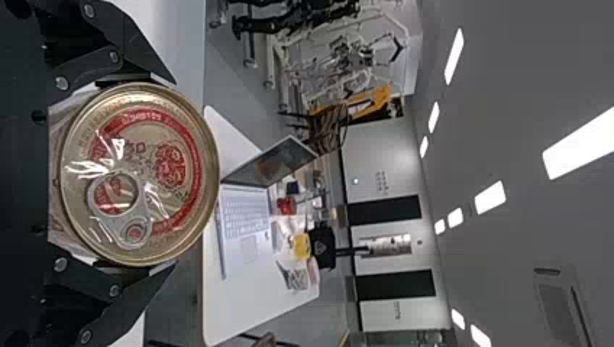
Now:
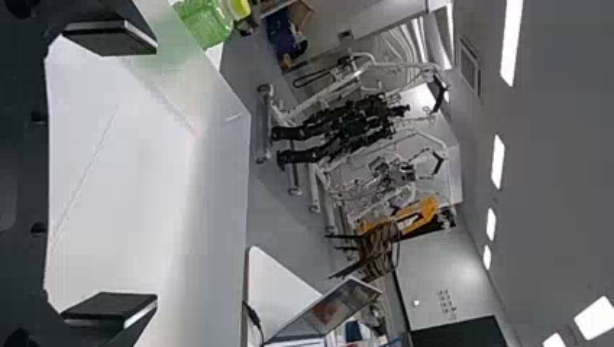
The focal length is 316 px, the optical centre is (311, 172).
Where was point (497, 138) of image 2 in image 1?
[459, 31]
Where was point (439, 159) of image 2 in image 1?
[398, 47]
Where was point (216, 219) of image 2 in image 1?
[176, 68]
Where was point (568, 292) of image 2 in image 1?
[477, 178]
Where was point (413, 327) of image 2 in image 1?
[350, 200]
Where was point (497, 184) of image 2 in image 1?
[448, 79]
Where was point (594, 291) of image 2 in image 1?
[493, 177]
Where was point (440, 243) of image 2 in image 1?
[385, 131]
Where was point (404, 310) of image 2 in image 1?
[344, 185]
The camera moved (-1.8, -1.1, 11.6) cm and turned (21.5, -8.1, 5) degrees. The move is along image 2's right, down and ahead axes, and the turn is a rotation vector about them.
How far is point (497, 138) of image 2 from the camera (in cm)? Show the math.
Match in image 1: (459, 31)
Lens distortion: small
Without the rotation = (459, 31) rotated by (-21.5, 8.1, -5) degrees = (492, 139)
Parallax in x = 492 - 497 = -5 px, too small to triangulate
Depth: about 457.7 cm
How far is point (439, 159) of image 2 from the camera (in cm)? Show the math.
Match in image 1: (398, 47)
Lens distortion: small
Without the rotation = (398, 47) rotated by (-21.5, 8.1, -5) degrees = (434, 160)
Parallax in x = 434 - 439 = -5 px, too small to triangulate
Depth: about 383.8 cm
